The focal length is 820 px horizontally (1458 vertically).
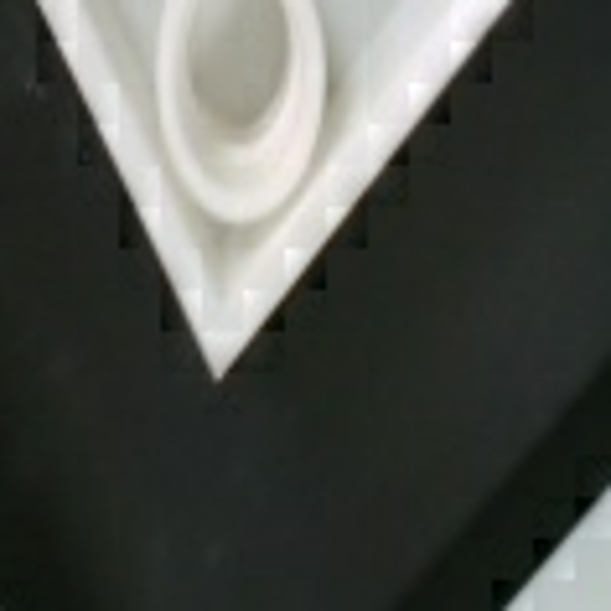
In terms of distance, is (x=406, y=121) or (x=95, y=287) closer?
(x=406, y=121)

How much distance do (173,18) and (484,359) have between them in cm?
9.3

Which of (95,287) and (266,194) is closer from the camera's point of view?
(266,194)

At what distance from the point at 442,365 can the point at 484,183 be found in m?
0.027

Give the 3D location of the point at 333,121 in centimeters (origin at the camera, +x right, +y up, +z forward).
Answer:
(0.6, 2.2, 17.0)

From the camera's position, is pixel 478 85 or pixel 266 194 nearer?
pixel 266 194

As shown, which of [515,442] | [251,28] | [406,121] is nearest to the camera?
[406,121]

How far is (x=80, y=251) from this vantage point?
187mm

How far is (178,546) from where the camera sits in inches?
8.03

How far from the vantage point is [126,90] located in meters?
0.156

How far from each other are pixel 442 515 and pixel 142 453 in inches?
2.96

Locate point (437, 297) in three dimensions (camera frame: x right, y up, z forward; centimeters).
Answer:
(3.1, 0.1, 19.8)

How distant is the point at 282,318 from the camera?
0.640 ft

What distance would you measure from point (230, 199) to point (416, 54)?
39mm

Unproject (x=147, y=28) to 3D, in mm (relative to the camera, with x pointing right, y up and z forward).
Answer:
(-35, 34, 176)

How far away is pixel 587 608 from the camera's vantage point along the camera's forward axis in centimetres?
19.9

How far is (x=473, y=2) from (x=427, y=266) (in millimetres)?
50

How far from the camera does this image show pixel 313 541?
20.7cm

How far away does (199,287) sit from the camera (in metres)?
0.158

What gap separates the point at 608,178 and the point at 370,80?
64 mm

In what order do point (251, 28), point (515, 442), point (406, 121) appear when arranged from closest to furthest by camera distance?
point (406, 121) → point (251, 28) → point (515, 442)

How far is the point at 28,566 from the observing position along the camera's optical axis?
20.1cm

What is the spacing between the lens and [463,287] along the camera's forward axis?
0.198 metres
